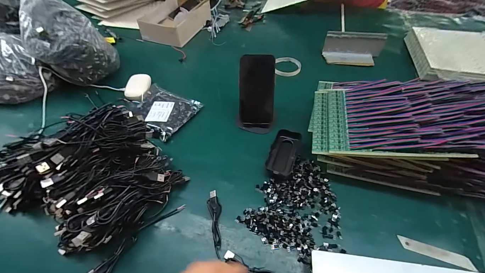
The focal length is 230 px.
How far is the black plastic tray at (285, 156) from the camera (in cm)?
45.9
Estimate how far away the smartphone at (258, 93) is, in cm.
49.4
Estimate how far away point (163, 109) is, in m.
0.540
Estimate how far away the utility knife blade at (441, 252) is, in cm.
35.0
